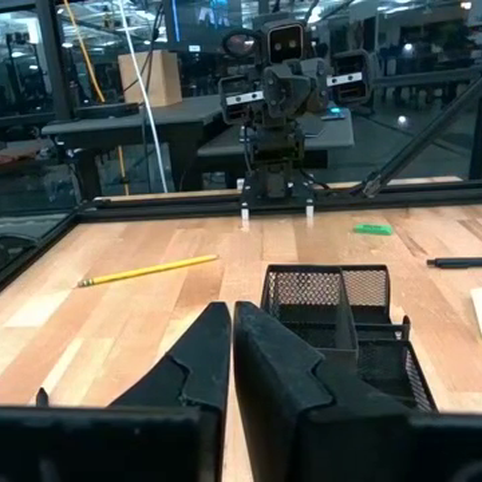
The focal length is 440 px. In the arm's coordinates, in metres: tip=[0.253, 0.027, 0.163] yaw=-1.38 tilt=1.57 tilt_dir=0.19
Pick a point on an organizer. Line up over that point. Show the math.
Organizer: at (326, 300)
Spot straight below the gripper: below the picture
Error right in the picture ≈ 0.083 m
Error up in the picture ≈ 0.201 m
Picture right, in the arm's axes = (cos(yaw), sin(yaw)) = (cos(-1.38), sin(-1.38)) = (0.190, -0.982)
Picture up, in the arm's axes = (-sin(yaw), cos(yaw)) = (0.982, 0.190)
Move = error right × picture right + error up × picture up = 0.083 × (0.190, -0.982) + 0.201 × (0.982, 0.190) = (0.213, -0.043) m
Target = tip + move = (0.253, 0.027) + (0.213, -0.043) = (0.466, -0.016) m
Distance to move = √(0.213² + (-0.043)²) = 0.217 m
Lined up to begin with (within 0.02 m)? 0.217 ≥ 0.02, so no
